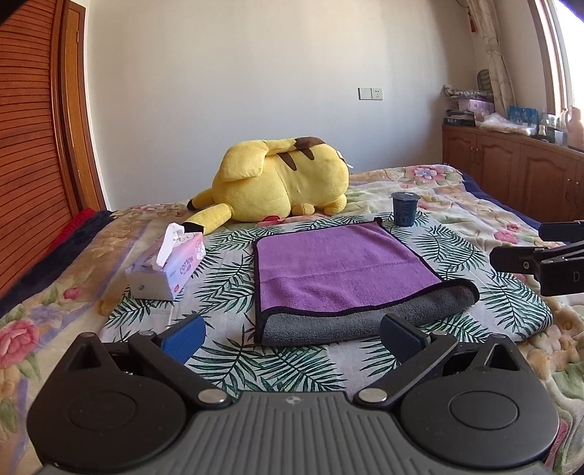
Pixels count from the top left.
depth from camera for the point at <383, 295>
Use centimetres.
Its depth is about 34.2 centimetres.
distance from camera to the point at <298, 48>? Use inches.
Somewhere near 49.8 inches.
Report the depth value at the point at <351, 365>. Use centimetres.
It's about 24.6 centimetres away.
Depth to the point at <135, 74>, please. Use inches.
The point at <135, 74> sits about 46.4 inches away.
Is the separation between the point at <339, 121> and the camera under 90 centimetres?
No
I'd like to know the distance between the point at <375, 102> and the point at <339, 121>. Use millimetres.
Around 274 millimetres, point to point.
